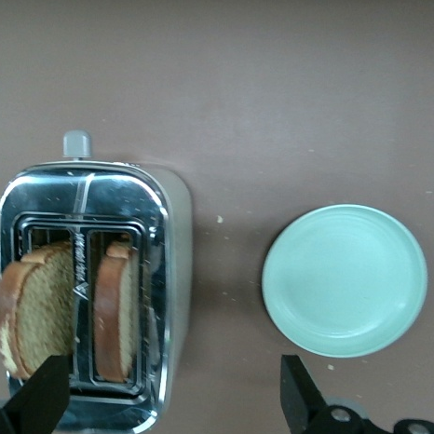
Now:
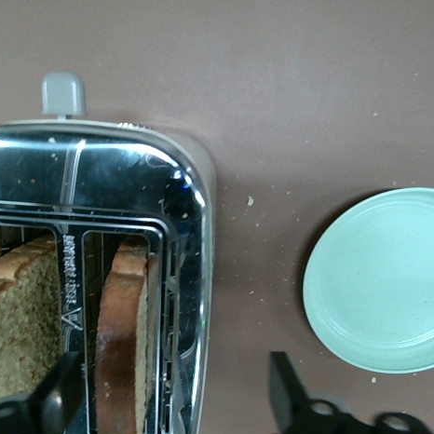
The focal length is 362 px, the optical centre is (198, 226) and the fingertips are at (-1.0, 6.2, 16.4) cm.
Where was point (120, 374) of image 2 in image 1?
[109, 320]
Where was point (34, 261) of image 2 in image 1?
[56, 253]
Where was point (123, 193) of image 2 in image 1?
[114, 205]
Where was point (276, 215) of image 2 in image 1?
[240, 230]
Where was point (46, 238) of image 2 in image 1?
[63, 241]
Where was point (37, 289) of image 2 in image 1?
[58, 273]
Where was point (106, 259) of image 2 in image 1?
[104, 251]
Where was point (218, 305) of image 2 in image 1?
[198, 304]
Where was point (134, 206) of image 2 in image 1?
[121, 213]
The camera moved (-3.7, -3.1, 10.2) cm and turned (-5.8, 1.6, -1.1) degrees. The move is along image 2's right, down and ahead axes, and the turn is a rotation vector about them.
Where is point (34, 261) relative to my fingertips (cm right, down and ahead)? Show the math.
Match in image 1: (56, 253)
Lens distortion: small
Corrected for the turn = (56, 253) rotated by (5.8, -1.6, 1.1) degrees = (44, 214)
Parallax in y = 214 − 261 = -47 px
Pixels from centre = 214 − 226 = -12 px
Depth = (focal length × move down − pixels from centre × move ahead) ÷ parallax = (362 × (-3.1) − (-12) × 10.2) ÷ (-47) = (-1122.2 − (-122.4)) ÷ (-47) = -999.8 ÷ (-47) = 21.3 cm
Right of the camera = (x − centre x) × depth ÷ focal length = (34 − 198) × 21.3 ÷ 362 = -9.6 cm
Down from the camera = (y − centre y) × depth ÷ focal length = (261 − 226) × 21.3 ÷ 362 = 2.1 cm
From the fingertips = (right, down, depth) − fingertips = (-9.6, 2.1, 21.3) − (-1.0, 6.2, 16.4) = (-8.6, -4.1, 4.9) cm
If I closed now, would that point be between the fingertips? no
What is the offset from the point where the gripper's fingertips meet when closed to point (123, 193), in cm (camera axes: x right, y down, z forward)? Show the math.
Match in image 1: (114, 205)
Lens distortion: small
Corrected for the turn = (114, 205) rotated by (5.8, -1.6, 1.1) degrees = (103, 166)
Parallax in y = 166 − 193 = -27 px
Pixels from centre = 166 − 226 = -60 px
Depth = (focal length × move down − pixels from centre × move ahead) ÷ parallax = (362 × (-3.1) − (-60) × 10.2) ÷ (-27) = (-1122.2 − (-612)) ÷ (-27) = -510.2 ÷ (-27) = 18.9 cm
Right of the camera = (x − centre x) × depth ÷ focal length = (123 − 198) × 18.9 ÷ 362 = -3.9 cm
Down from the camera = (y − centre y) × depth ÷ focal length = (193 − 226) × 18.9 ÷ 362 = -1.7 cm
From the fingertips = (right, down, depth) − fingertips = (-3.9, -1.7, 18.9) − (-1.0, 6.2, 16.4) = (-2.9, -7.9, 2.5) cm
If I closed now, would that point be between the fingertips? no
